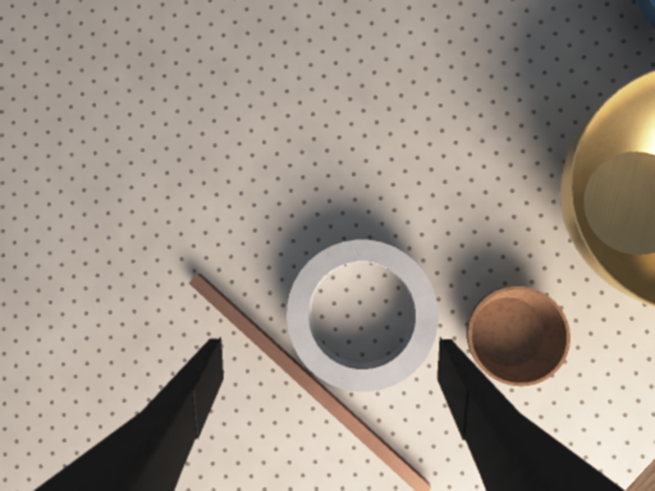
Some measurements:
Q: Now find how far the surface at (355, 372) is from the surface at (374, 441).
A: 2.2 inches
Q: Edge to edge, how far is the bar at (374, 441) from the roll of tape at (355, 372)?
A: 0.3 inches
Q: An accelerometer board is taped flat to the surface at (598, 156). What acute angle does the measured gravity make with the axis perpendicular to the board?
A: 40 degrees
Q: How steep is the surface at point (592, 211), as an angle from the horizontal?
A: 1 degree
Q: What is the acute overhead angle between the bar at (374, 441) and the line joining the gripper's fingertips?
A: 41 degrees
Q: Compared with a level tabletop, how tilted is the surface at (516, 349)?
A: 0 degrees
